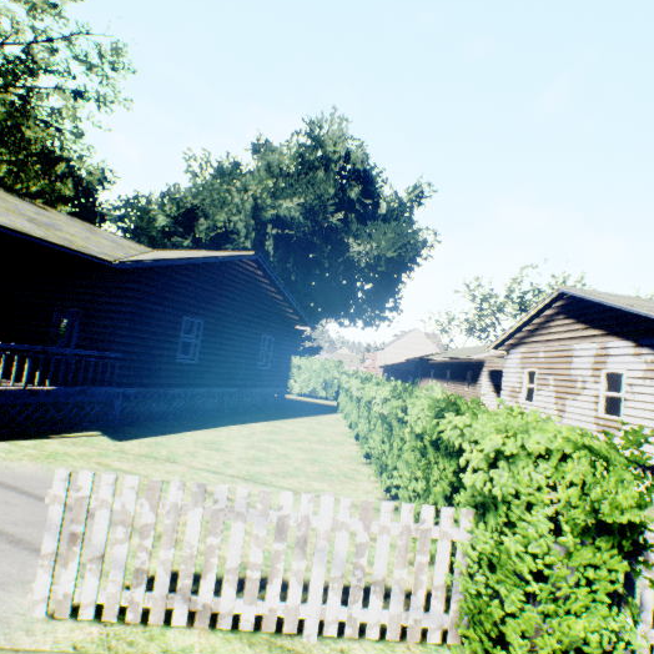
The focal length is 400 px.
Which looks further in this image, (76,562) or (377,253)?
(377,253)

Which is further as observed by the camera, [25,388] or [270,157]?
[270,157]

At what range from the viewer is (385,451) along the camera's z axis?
8990mm

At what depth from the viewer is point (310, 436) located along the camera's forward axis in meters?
13.8

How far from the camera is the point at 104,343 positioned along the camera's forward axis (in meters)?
12.5

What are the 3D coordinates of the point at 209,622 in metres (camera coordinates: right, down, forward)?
(-1.04, 2.61, 3.52)

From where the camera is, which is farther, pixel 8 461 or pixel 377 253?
pixel 377 253

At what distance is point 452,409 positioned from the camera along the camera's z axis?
5085mm

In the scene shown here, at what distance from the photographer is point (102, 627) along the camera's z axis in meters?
3.52

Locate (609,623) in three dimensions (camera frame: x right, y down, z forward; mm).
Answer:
(2182, 2285, 2852)

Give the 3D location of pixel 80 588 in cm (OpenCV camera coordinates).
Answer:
(-214, 228, 356)

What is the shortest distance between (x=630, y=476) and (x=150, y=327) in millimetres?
12730

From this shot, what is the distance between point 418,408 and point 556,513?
2.25 meters

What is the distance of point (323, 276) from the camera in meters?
37.1

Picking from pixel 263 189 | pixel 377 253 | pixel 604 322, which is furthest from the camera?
pixel 377 253

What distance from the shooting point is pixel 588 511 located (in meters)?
3.08

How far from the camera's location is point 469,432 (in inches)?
147

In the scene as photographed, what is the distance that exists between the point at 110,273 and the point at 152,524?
1103cm

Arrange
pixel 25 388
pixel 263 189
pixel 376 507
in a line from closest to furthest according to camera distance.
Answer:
pixel 376 507 → pixel 25 388 → pixel 263 189

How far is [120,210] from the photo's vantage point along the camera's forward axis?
38.6 m

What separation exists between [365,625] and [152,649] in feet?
6.23

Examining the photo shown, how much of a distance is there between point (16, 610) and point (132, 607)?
1.05m

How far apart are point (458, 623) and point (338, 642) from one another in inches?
44.5
